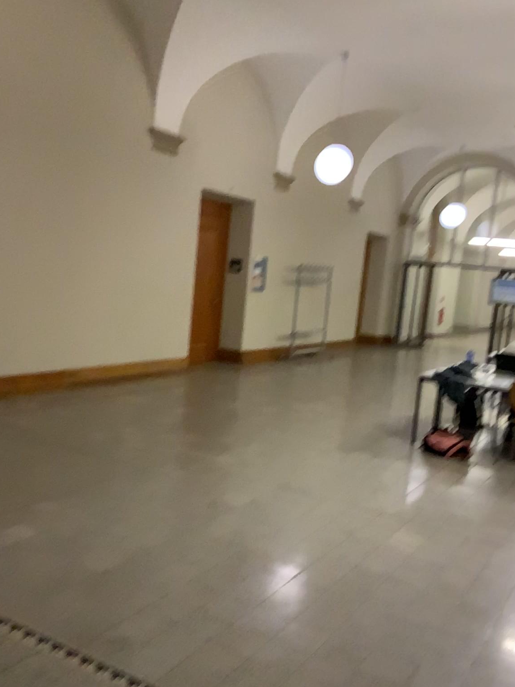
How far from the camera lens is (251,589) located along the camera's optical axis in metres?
3.48

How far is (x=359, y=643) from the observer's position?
309cm

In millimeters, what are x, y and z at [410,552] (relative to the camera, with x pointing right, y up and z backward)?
(888, -1213, -4140)

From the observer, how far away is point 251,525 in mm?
4290

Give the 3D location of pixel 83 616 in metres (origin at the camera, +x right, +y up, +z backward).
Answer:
(-0.75, -1.18, -3.06)

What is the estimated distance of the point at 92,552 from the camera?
12.2ft

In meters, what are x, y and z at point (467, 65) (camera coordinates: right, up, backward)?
(1.26, 1.66, -4.36)

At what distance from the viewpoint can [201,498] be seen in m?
4.64

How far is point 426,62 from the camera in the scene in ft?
14.8

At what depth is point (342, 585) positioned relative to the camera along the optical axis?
143 inches

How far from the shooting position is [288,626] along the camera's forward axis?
10.4ft

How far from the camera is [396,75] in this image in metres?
4.99
